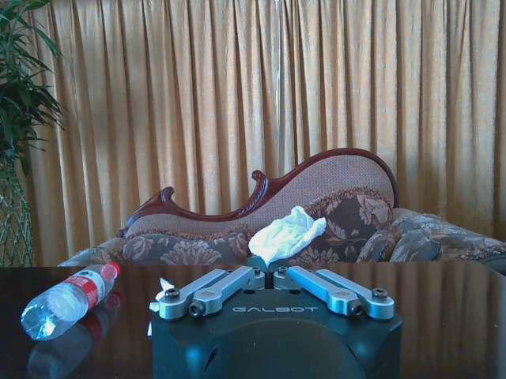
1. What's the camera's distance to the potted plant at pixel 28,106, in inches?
73.5in
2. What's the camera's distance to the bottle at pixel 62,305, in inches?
16.9in
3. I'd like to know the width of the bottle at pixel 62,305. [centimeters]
5.9cm
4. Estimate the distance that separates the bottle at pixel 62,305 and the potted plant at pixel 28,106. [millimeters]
1925mm
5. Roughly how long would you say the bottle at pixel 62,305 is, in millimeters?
190mm
